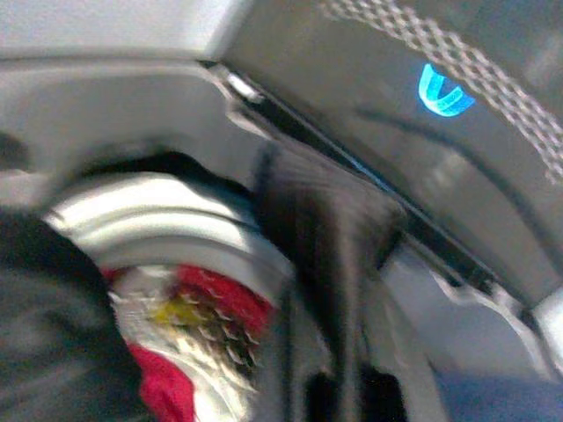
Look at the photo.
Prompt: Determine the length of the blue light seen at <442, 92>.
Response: About 0.050 m.

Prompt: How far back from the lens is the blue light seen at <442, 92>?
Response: 0.329 m or so.

